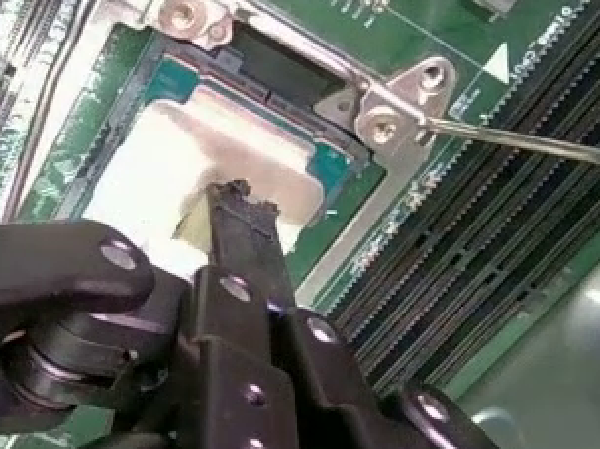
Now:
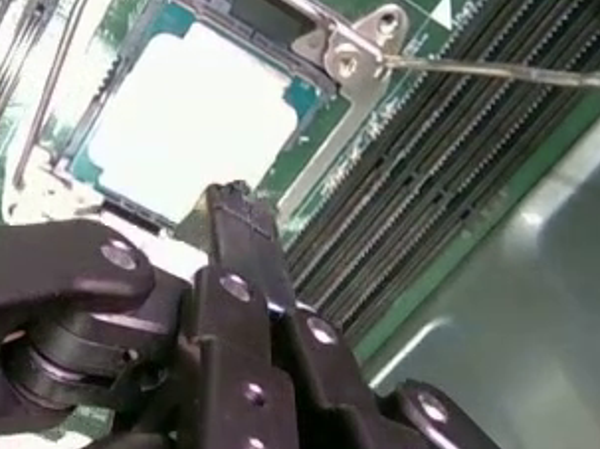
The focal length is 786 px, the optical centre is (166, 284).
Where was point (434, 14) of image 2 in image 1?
[488, 67]
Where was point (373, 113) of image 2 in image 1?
[413, 182]
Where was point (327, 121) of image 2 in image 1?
[359, 192]
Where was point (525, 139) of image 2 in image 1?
[595, 208]
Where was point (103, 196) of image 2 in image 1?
hidden
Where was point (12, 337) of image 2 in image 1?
on the gripper
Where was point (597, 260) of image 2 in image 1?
out of view
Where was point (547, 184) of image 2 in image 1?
out of view
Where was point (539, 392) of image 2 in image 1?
out of view
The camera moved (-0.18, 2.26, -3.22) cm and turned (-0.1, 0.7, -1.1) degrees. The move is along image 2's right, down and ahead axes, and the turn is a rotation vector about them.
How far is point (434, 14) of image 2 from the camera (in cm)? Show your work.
Match in image 1: (488, 67)
Lens distortion: small
Corrected for the turn = (488, 67) rotated by (0.1, -0.7, 1.1) degrees = (481, 73)
Disparity in y = 73 − 14 = 59 px
Pixels from centre = 73 − 284 = -211 px
Depth = (focal length × move down − pixels from centre × move ahead) / disparity = (786 × 2.26 − (-211) × (-3.22)) / 59 = (1776.36 − 679.42) / 59 = 1096.94 / 59 = 18.6 cm
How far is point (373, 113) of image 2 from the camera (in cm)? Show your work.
Match in image 1: (413, 182)
Lens distortion: small
Corrected for the turn = (413, 182) rotated by (0.1, -0.7, 1.1) degrees = (404, 186)
Disparity in y = 186 − 113 = 73 px
Pixels from centre = 186 − 284 = -98 px
Depth = (focal length × move down − pixels from centre × move ahead) / disparity = (786 × 2.26 − (-98) × (-3.22)) / 73 = (1776.36 − 315.56) / 73 = 1460.8 / 73 = 20.0 cm
